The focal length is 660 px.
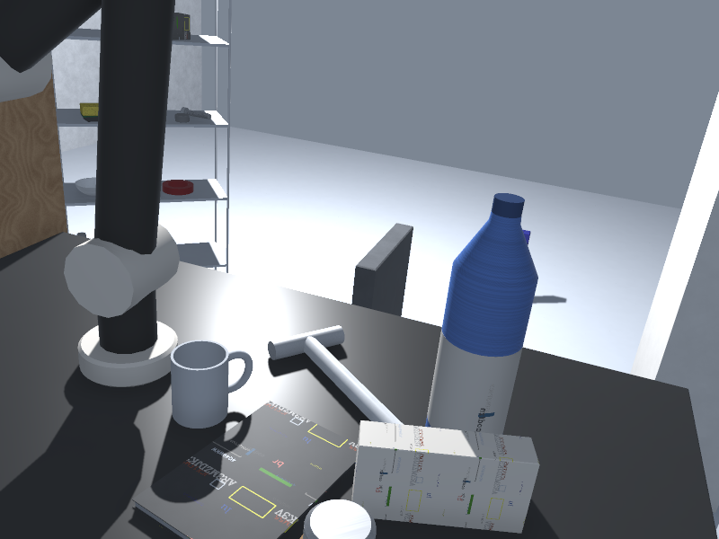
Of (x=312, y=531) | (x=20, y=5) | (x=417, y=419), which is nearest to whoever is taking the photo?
(x=312, y=531)

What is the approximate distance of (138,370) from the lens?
2.665 ft

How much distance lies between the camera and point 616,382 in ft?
3.083

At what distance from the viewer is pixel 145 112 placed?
70.0cm

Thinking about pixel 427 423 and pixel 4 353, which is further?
pixel 4 353

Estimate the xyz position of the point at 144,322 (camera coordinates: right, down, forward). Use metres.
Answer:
(-0.269, 0.066, 0.820)

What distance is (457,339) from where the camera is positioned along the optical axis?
2.226 feet

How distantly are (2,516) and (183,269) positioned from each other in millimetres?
569

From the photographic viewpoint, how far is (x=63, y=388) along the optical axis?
0.806 meters

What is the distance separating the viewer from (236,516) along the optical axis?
0.634 m

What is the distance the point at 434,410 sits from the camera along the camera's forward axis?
73.1 cm

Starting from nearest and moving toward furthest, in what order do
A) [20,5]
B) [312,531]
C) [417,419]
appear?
[312,531], [20,5], [417,419]

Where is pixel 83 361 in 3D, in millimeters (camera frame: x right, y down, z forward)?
(-345, 115, 819)

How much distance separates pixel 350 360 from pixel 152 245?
314 millimetres

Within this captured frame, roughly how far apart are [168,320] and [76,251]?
0.243 m

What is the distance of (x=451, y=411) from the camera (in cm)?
70.9

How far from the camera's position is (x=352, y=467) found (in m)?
0.717

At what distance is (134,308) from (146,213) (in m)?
0.125

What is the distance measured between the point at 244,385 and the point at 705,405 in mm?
1462

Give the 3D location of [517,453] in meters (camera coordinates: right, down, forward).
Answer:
(0.153, 0.178, 0.636)

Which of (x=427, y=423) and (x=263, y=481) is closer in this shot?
(x=263, y=481)

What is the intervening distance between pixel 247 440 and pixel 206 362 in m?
0.117
